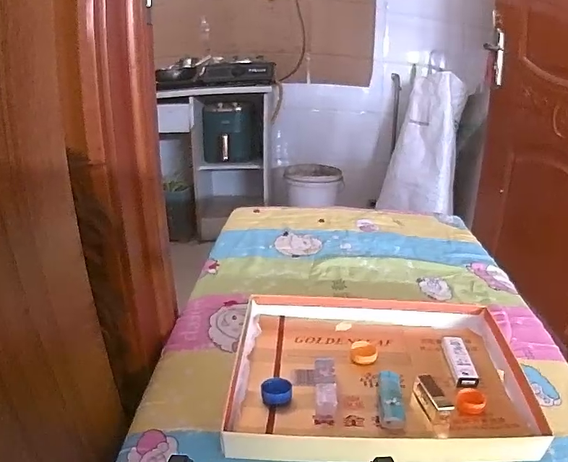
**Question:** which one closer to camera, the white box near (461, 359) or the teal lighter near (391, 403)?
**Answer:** teal lighter

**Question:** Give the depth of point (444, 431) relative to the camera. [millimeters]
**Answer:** 352

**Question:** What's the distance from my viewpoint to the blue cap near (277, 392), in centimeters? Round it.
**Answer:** 41

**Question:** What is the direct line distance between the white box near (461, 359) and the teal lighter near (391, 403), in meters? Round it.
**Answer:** 0.12

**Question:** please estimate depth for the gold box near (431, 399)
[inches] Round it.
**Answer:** 15

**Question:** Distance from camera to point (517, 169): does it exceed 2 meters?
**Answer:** no

